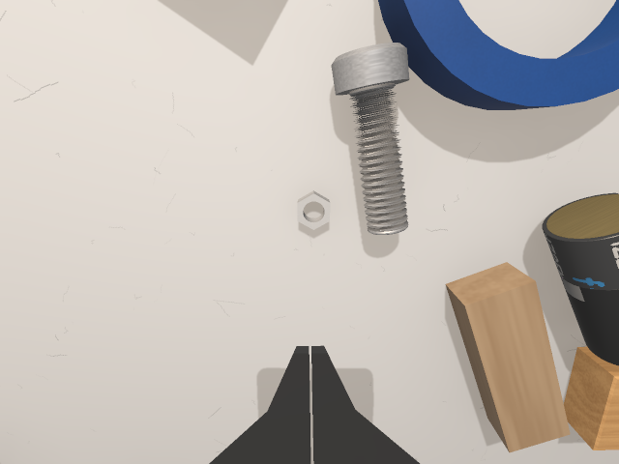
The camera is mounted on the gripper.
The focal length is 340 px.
- What's the distance to the battery near <590, 267> from the camera position, in mm? Digits only.
= 119
- Along the viewing direction, how far away is the surface at <583, 188>, in mm? Digits only.
= 138
- camera to the block near <510, 355> distance pls
Report lengths in mm. Digits only.
= 139
- For this image, determine the depth of the nut near <315, 220>. Report lengths in mm. Digits only.
= 136
- depth from camera for the surface at <170, 166>
Report lengths in mm. Digits only.
= 133
- nearer the camera? the surface at <617, 258> or the surface at <52, 422>
= surface at <617, 258>
